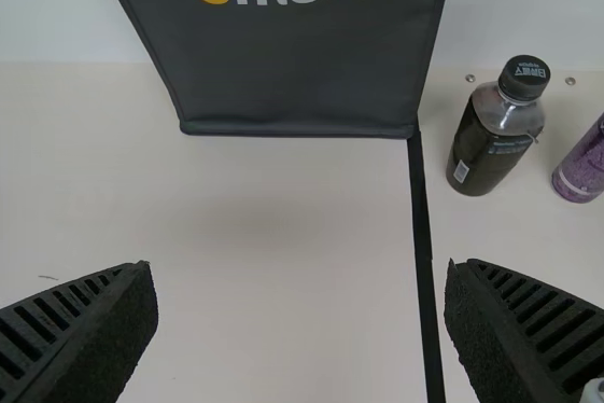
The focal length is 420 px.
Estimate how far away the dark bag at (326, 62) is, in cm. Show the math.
Physical span ≈ 29.3 cm
Edge pixels: (154, 62), (427, 62)
Span in pixels = 427 - 154 = 273 px
Depth = focal length × physical span / span in pixels = 420 × 29.3 / 273 = 45.1 cm
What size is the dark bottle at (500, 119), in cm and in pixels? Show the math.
Physical span ≈ 16.3 cm
Edge pixels: (451, 184), (544, 63)
Span in pixels = √((544 - 451)² + (184 - 63)²) = 153 px
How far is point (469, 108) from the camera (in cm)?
42.0
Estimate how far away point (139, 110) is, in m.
0.562
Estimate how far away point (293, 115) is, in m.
0.520
